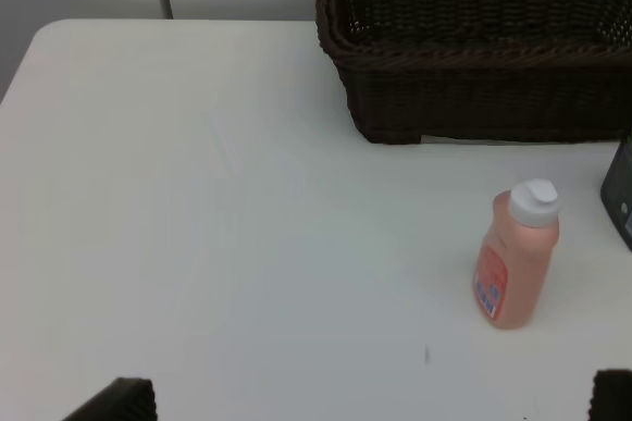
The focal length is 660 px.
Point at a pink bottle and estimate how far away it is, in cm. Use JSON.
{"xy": [516, 255], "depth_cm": 38.8}
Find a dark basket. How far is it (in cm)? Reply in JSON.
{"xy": [499, 58], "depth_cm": 46.9}
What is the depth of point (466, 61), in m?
0.468
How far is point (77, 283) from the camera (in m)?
0.461
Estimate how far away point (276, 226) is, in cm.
49.7
